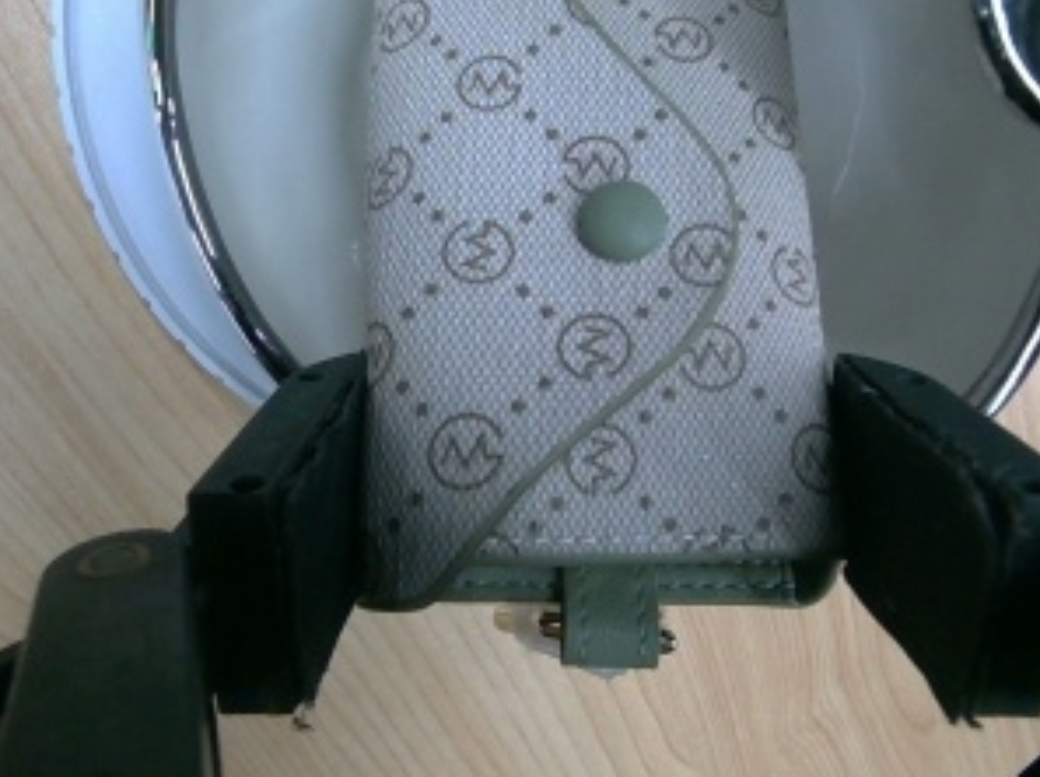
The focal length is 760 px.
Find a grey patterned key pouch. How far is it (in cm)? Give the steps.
Position in the image: (597, 453)
Opposite edges: (372, 302), (817, 302)
Size in pixels = 817 - 372 = 445 px
Physical size ≈ 5.0 cm
Distance from the camera = focal length × physical size / size in pixels = 760 × 5.0 / 445 = 8.5 cm
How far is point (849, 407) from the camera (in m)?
0.087
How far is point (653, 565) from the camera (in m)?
0.085
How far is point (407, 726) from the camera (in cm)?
20.4
